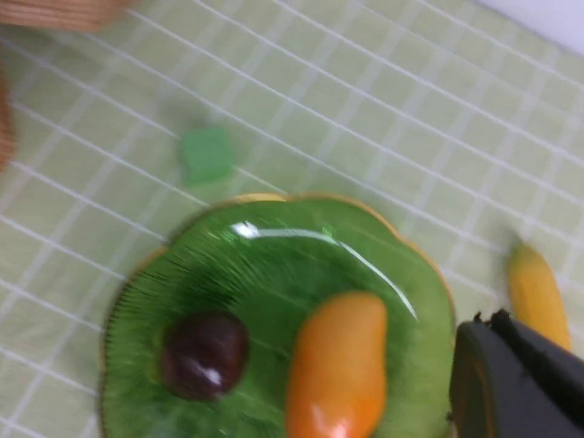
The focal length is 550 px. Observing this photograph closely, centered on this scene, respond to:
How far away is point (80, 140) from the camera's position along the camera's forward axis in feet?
1.406

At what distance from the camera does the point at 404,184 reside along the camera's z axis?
18.26 inches

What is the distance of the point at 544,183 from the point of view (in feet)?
1.598

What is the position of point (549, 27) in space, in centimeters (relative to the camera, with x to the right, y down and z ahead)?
(23.2, -17.3, 51.2)

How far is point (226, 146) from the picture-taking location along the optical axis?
415 millimetres

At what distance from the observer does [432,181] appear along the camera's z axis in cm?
47.1

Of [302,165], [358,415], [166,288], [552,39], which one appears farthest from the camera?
[552,39]

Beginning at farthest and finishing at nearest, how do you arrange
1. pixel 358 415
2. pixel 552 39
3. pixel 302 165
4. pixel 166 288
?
pixel 552 39 > pixel 302 165 > pixel 166 288 > pixel 358 415

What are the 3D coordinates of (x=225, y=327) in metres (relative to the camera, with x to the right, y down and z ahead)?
(-0.041, 0.067, 0.337)

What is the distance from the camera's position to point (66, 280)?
1.306ft

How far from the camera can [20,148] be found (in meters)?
0.419

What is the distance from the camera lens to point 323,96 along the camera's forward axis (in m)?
0.476

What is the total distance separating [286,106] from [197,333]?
22.0 cm

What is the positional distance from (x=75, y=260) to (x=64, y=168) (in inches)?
2.86

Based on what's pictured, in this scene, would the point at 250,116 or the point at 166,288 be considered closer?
the point at 166,288

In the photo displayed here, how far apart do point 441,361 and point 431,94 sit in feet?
0.786

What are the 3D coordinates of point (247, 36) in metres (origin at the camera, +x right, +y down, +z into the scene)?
(-0.039, -0.158, 0.480)

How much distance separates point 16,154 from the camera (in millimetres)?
417

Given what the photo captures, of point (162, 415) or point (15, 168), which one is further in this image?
point (15, 168)

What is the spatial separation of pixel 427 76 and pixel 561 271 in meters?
0.200

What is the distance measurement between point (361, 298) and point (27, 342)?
23.6 centimetres

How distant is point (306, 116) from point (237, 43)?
0.088 meters
